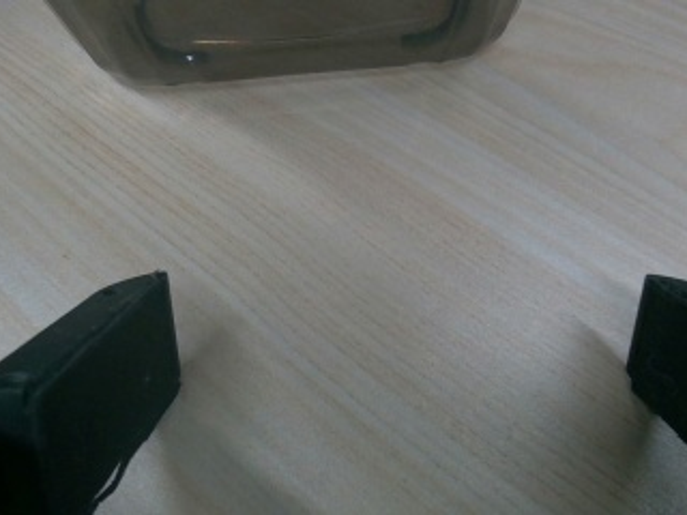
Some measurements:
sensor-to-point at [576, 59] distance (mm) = 138
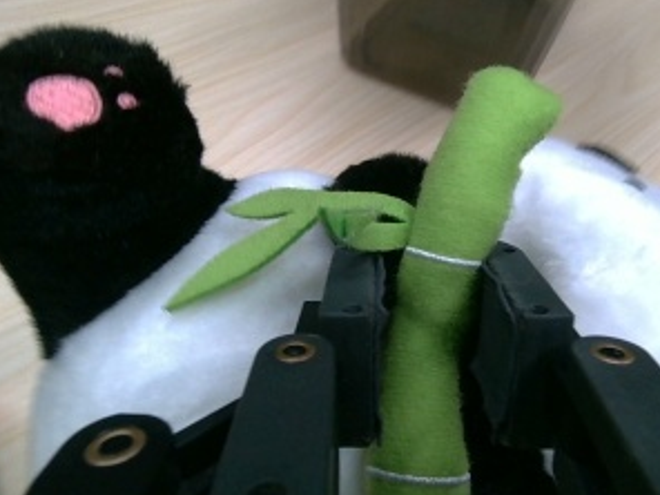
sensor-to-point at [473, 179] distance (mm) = 89
